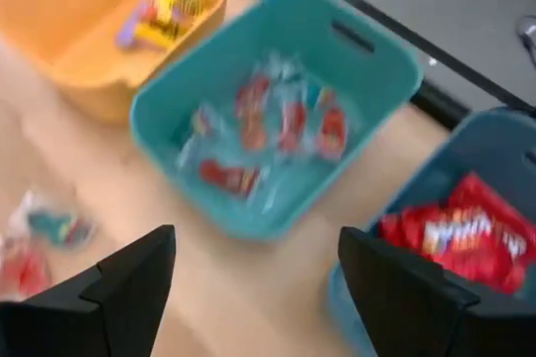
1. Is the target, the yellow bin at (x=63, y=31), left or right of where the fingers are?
left
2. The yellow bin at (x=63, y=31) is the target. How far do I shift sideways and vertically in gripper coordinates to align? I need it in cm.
left 17.9 centimeters, then up 8.5 centimeters
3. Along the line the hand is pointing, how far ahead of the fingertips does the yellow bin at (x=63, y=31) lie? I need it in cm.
26.2 centimeters
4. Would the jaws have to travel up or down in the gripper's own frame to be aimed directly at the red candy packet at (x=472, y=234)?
down
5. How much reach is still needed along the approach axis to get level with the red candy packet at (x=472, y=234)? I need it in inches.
4.5 inches
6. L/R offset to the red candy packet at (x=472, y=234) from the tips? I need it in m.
right 0.174 meters
